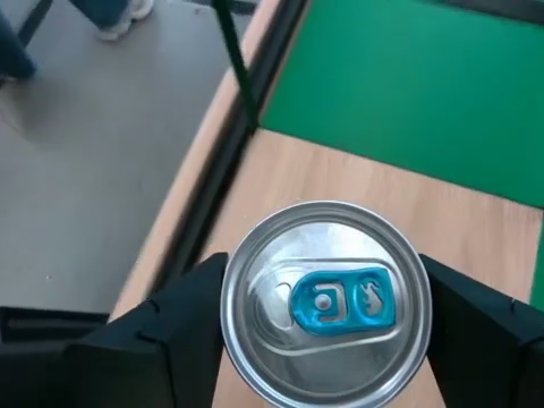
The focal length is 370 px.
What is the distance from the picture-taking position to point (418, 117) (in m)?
0.307

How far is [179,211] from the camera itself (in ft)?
0.926

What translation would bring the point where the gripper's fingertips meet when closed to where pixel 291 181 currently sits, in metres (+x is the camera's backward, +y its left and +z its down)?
(-0.142, 0.001, -0.035)

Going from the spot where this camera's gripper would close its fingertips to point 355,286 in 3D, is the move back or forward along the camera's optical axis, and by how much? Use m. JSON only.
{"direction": "back", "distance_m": 0.019}

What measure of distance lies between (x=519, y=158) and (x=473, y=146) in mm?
37

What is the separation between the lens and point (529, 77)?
307mm

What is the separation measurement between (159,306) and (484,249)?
21.5 cm

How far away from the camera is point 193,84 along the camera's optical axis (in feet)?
4.444

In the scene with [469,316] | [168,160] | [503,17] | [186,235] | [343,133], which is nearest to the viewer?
[469,316]

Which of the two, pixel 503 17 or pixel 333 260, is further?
pixel 503 17

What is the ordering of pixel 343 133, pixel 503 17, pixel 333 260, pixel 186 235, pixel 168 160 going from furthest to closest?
1. pixel 168 160
2. pixel 343 133
3. pixel 186 235
4. pixel 503 17
5. pixel 333 260

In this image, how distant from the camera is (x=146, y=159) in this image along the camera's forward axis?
127.5cm

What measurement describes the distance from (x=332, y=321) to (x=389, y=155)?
23.5cm

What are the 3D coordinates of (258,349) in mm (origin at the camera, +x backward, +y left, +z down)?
(-88, 3, 35)

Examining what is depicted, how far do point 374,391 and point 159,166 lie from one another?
1.257 meters

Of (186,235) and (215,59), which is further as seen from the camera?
(215,59)

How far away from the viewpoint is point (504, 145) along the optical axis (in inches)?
11.43

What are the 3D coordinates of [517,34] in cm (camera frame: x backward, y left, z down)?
(-32.1, -22.2, -15.3)

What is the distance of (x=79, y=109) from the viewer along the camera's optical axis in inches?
54.17

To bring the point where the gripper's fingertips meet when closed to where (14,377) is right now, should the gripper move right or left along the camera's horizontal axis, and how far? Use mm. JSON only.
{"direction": "left", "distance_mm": 40}

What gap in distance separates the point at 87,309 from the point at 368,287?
1231 millimetres

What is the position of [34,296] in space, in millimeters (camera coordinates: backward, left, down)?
(-1165, 743, 290)

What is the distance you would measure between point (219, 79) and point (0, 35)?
2.382 feet

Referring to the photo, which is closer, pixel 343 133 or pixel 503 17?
pixel 503 17

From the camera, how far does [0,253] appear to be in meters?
1.226

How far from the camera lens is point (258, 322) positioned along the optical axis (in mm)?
90

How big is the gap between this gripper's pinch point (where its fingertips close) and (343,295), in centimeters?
1.9
